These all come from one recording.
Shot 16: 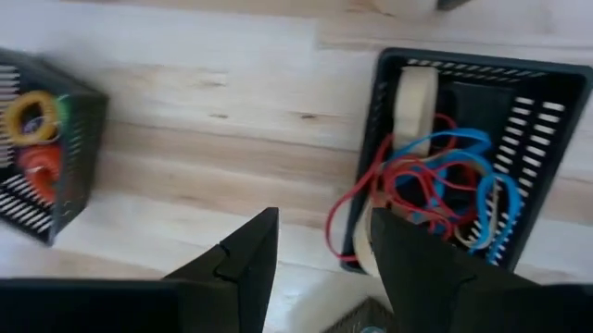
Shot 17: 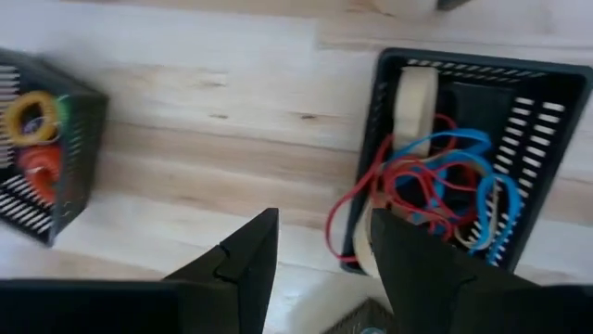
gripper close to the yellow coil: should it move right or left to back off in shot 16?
right
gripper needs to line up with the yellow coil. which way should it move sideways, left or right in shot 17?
left
